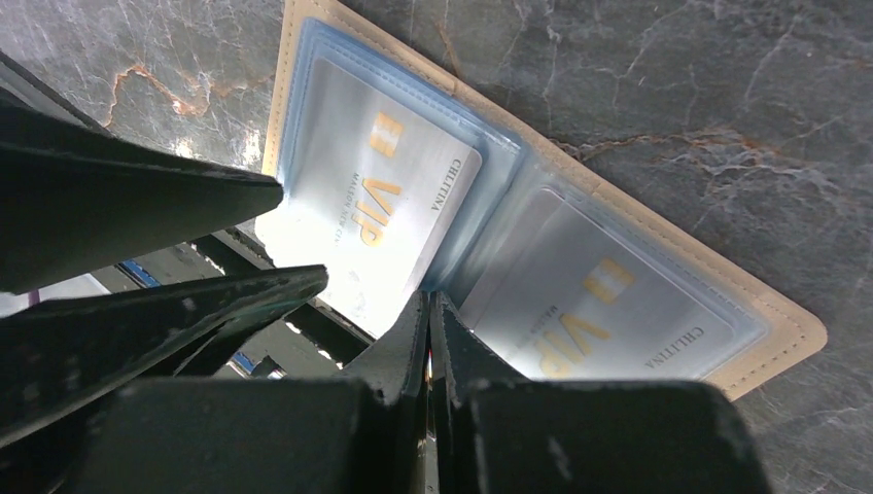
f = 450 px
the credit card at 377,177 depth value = 13.6 centimetres
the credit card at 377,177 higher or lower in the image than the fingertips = higher
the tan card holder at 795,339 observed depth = 9.8 centimetres
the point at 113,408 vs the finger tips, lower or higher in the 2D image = lower
